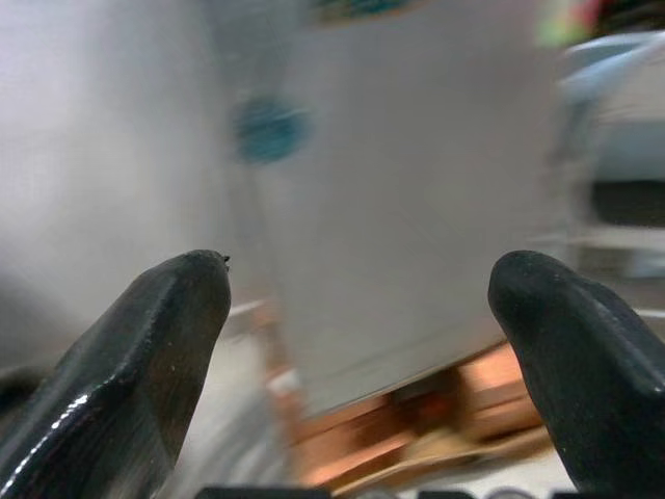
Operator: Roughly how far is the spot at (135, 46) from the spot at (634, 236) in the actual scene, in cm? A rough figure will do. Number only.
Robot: 101
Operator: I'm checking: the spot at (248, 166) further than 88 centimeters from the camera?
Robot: no
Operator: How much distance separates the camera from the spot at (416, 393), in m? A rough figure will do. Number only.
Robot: 0.89
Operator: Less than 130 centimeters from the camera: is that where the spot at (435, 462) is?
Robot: yes
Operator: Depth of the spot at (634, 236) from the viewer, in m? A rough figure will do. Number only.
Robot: 0.80
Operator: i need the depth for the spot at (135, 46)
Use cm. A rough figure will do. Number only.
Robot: 81
